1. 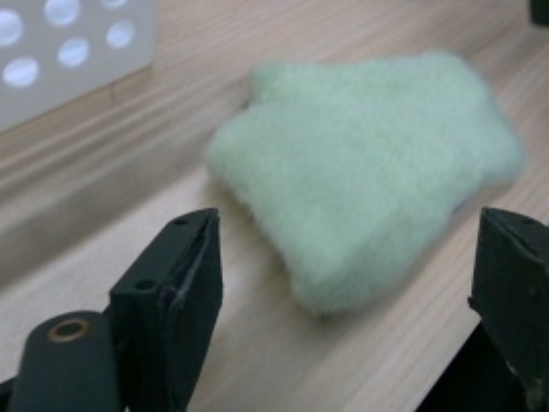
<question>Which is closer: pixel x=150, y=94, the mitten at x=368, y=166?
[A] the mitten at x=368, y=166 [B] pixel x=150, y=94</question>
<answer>[A] the mitten at x=368, y=166</answer>
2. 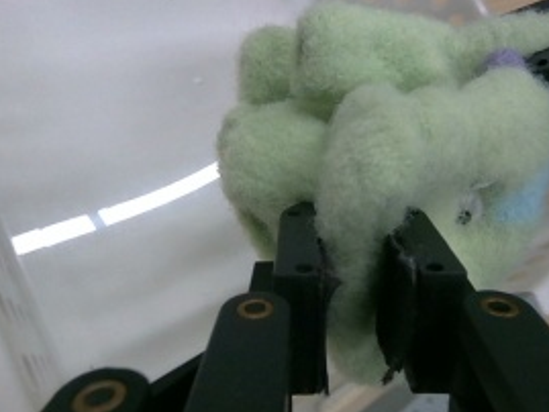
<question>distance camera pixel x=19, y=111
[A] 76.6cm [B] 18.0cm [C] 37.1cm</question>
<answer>[B] 18.0cm</answer>
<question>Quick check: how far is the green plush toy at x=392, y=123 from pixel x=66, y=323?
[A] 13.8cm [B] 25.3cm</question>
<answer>[A] 13.8cm</answer>
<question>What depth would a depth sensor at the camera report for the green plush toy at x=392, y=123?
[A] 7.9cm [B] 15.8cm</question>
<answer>[A] 7.9cm</answer>
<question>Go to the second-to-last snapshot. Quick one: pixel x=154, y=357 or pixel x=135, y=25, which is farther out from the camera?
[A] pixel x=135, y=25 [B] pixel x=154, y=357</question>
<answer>[A] pixel x=135, y=25</answer>
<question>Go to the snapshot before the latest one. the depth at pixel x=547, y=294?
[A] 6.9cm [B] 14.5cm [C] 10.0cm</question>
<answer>[A] 6.9cm</answer>
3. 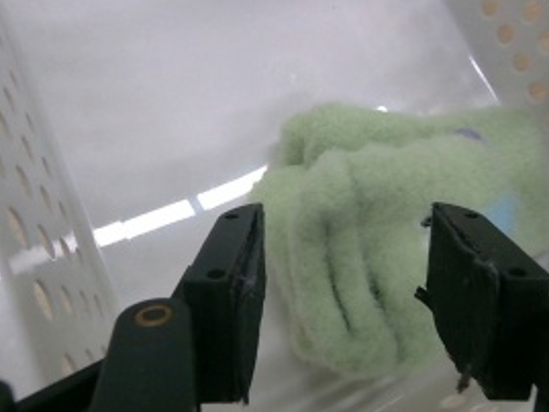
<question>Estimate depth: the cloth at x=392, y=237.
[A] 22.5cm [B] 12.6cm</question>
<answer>[B] 12.6cm</answer>
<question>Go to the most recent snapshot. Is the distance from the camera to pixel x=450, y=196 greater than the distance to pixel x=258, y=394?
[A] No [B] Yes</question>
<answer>[A] No</answer>
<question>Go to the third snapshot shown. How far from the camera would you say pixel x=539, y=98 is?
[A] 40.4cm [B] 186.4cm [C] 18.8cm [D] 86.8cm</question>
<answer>[C] 18.8cm</answer>
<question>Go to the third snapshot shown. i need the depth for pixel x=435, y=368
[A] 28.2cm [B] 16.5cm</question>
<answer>[B] 16.5cm</answer>
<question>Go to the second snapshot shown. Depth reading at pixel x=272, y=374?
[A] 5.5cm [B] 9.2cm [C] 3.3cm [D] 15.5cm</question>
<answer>[A] 5.5cm</answer>
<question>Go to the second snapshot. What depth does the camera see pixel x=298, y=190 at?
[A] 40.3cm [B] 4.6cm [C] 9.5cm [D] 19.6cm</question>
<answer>[C] 9.5cm</answer>
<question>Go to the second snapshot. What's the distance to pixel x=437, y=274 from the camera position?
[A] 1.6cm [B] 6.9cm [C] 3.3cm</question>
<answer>[B] 6.9cm</answer>
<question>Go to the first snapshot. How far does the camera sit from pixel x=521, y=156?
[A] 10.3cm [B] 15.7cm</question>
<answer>[B] 15.7cm</answer>
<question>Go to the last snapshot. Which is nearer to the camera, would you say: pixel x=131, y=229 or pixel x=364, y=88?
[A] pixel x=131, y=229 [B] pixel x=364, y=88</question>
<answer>[A] pixel x=131, y=229</answer>
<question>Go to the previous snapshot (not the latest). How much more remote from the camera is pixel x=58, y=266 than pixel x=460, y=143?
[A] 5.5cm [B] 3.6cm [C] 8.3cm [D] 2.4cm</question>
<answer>[C] 8.3cm</answer>
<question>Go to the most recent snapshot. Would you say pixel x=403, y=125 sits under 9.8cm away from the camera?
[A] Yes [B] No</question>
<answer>[B] No</answer>
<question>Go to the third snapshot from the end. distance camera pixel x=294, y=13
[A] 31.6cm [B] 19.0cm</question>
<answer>[B] 19.0cm</answer>
